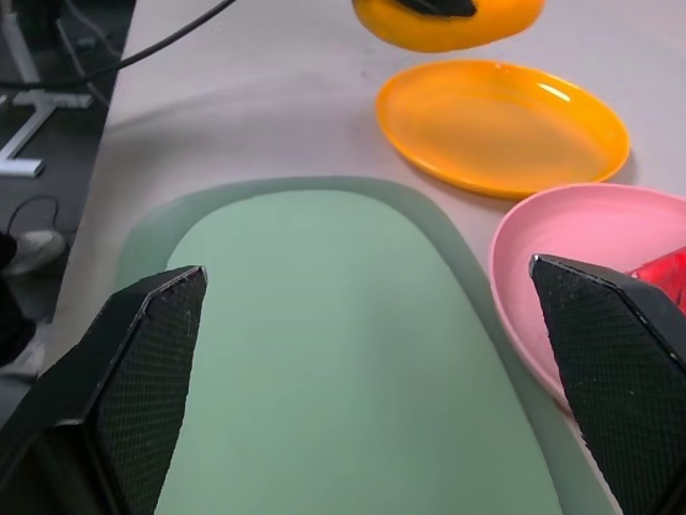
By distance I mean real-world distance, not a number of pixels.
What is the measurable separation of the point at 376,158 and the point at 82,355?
12.66 inches

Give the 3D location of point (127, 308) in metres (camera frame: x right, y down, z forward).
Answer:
(-0.033, 0.008, 0.073)

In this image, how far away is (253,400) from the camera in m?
0.227

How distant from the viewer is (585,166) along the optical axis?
0.372m

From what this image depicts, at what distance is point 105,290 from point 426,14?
22.9 centimetres

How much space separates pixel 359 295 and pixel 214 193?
12.9cm

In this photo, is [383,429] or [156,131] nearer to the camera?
[383,429]

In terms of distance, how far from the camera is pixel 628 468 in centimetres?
7.3

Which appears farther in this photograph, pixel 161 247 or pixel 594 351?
pixel 161 247

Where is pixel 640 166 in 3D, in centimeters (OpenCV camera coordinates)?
(23.2, -7.1, 38.2)

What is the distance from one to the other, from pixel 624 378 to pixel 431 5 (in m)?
0.225

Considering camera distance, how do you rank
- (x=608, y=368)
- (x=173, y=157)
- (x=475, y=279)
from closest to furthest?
(x=608, y=368), (x=475, y=279), (x=173, y=157)

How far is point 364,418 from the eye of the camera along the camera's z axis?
225mm

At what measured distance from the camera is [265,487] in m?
0.202

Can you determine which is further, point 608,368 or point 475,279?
point 475,279

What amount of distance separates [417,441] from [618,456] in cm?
15.3

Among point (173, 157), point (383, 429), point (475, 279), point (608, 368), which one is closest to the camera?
point (608, 368)

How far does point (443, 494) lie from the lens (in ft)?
0.669

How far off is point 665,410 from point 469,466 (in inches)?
6.41

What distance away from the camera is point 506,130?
406 millimetres

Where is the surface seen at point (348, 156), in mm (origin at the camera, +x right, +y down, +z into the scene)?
(4, -77, 367)

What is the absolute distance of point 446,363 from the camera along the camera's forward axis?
245 mm

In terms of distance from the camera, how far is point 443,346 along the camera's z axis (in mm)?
252
